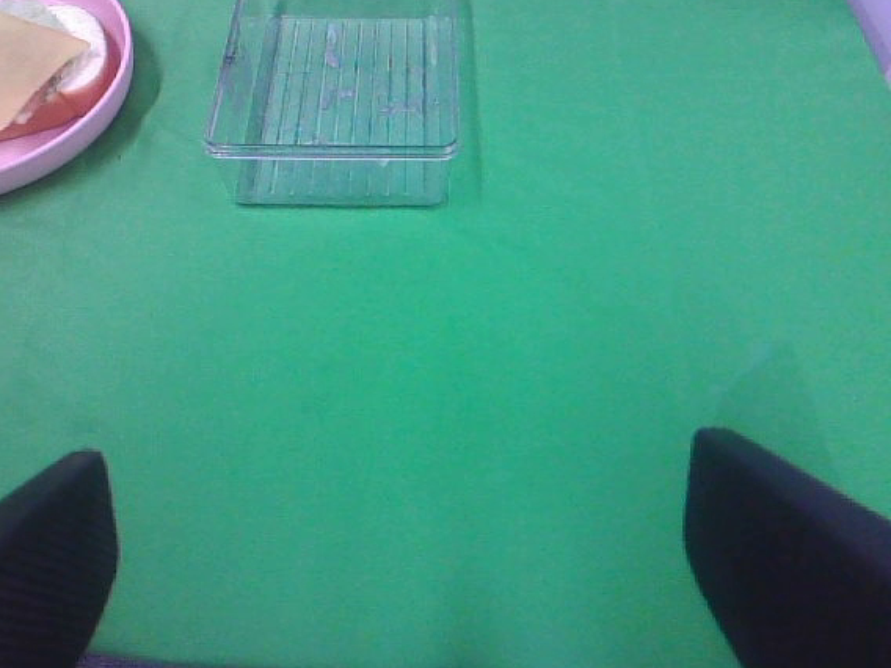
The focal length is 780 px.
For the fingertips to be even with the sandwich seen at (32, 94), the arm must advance 37 centimetres.
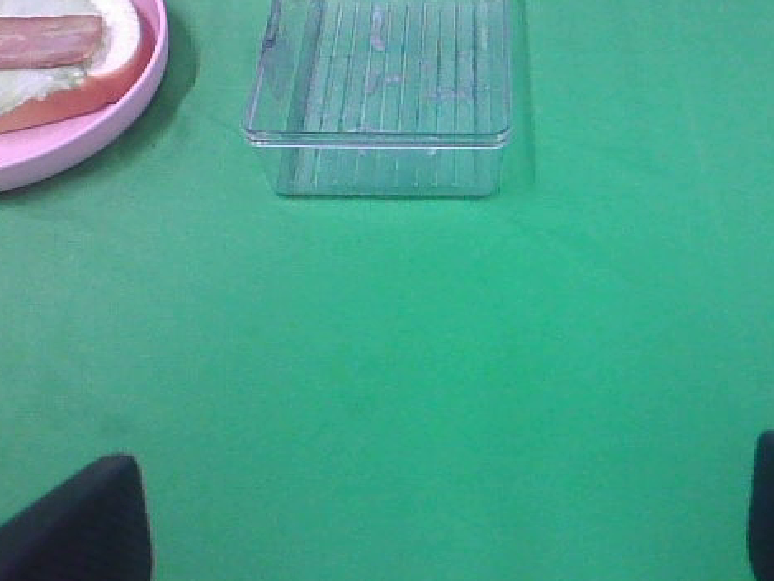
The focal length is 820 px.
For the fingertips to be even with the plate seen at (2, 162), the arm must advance 32 centimetres.
